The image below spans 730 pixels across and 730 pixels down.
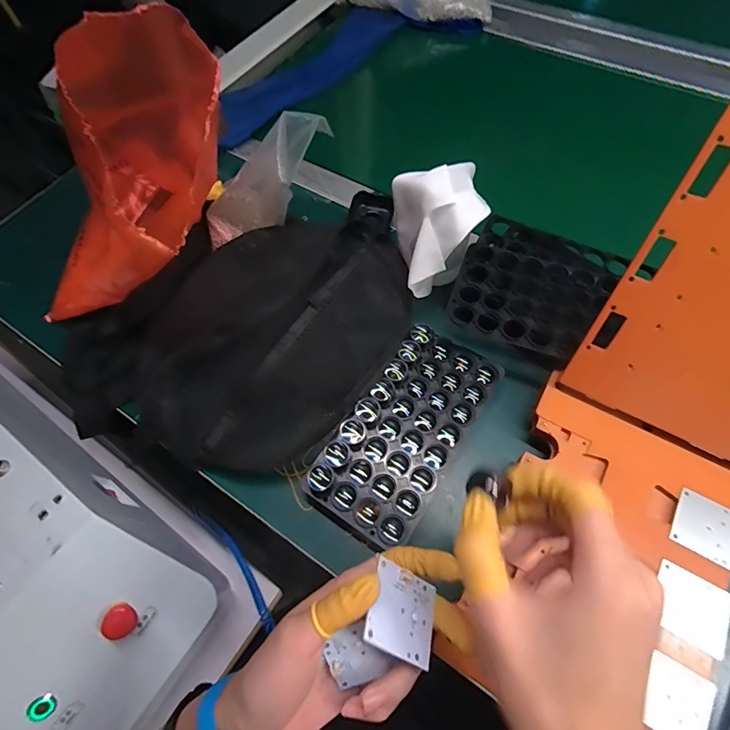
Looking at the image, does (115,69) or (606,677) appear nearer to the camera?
(606,677)

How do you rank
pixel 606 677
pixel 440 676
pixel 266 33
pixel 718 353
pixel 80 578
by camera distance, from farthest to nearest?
pixel 266 33, pixel 440 676, pixel 80 578, pixel 718 353, pixel 606 677

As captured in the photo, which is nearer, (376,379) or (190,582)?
(376,379)

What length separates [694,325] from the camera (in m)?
0.306

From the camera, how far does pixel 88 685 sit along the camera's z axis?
0.391m

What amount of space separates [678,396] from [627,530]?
0.112m

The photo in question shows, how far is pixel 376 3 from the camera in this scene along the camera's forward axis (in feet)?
2.363

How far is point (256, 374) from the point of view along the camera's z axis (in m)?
0.396

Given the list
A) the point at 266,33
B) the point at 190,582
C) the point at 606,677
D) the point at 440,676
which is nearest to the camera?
the point at 606,677

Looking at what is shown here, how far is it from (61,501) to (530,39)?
915mm

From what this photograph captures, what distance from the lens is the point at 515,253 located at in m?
0.408

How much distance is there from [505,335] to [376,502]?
0.611 feet

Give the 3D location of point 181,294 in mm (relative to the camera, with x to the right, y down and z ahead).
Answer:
(-194, -75, 438)

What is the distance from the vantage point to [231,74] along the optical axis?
64.9 centimetres

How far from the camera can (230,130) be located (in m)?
0.600

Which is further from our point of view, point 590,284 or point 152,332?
point 152,332

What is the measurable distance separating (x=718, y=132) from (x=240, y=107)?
22.74 inches

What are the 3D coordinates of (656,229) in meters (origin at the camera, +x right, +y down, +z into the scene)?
(0.208, -0.097, 0.295)

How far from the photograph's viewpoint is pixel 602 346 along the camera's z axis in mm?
337

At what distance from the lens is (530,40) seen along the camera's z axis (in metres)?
0.680

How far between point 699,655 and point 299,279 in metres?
0.441

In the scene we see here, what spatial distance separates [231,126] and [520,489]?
2.039 feet

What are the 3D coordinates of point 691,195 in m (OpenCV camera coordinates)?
(0.221, -0.114, 0.280)
